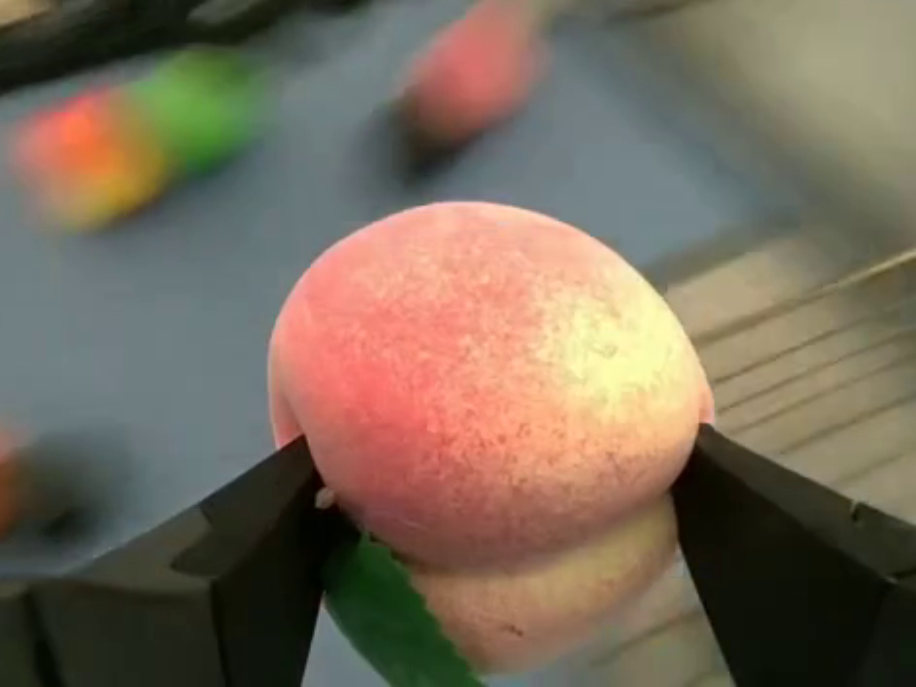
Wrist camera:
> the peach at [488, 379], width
6.0 centimetres
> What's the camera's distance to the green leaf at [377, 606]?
9.0 centimetres
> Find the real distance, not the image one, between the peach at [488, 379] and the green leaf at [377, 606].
3.8 centimetres
